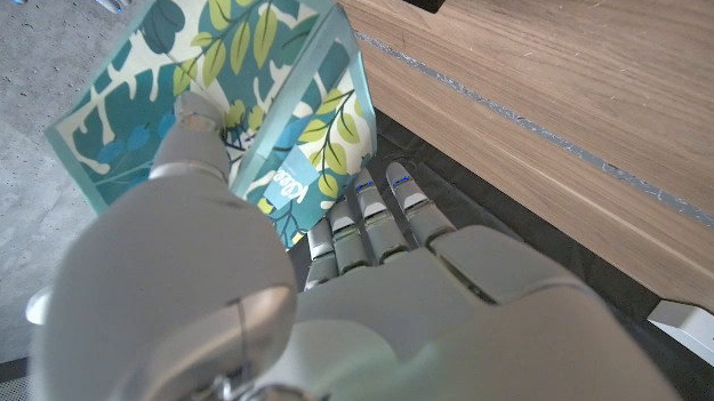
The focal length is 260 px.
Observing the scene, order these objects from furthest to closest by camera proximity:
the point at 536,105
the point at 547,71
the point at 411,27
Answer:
1. the point at 411,27
2. the point at 536,105
3. the point at 547,71

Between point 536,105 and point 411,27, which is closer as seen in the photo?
point 536,105

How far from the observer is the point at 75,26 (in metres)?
0.66

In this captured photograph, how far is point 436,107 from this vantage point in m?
0.49

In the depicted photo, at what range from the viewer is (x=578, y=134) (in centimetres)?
30.4

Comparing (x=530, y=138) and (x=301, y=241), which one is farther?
(x=301, y=241)

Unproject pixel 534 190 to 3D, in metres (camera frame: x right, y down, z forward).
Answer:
(0.320, -0.016, 0.475)

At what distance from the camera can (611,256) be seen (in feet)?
1.54

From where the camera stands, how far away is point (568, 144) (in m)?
0.33

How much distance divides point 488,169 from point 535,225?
0.497 feet

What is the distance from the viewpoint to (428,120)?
552 millimetres

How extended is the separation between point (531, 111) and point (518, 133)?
5.6 cm

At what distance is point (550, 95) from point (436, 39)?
0.15 metres

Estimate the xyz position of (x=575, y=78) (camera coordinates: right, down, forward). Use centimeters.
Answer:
(20.8, -10.7, 25.3)

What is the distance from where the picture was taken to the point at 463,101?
1.346 ft

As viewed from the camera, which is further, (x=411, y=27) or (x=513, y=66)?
(x=411, y=27)

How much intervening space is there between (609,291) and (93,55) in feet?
4.40

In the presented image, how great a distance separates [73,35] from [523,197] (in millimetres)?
1158

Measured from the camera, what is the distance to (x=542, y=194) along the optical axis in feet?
1.54

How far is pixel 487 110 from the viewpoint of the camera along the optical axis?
387 millimetres

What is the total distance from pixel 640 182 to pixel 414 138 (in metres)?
0.43

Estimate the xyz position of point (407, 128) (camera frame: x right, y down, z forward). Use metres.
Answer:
(0.131, -0.173, 0.683)

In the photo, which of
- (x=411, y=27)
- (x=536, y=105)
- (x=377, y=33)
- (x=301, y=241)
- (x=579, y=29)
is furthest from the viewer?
(x=301, y=241)
